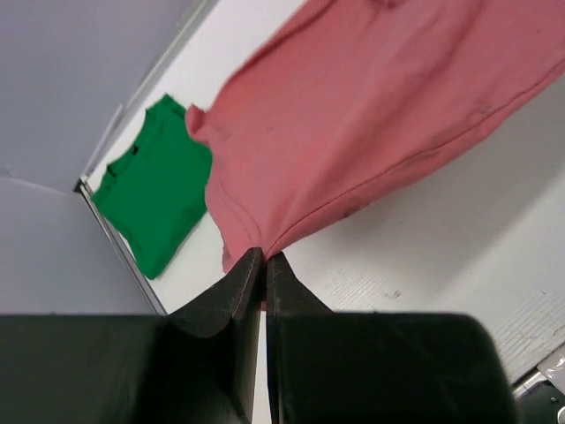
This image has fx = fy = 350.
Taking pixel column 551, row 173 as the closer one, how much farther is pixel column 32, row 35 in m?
0.16m
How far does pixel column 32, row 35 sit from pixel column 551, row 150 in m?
0.71m
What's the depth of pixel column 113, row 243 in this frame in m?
0.67m
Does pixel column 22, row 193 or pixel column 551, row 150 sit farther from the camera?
Pixel column 22, row 193
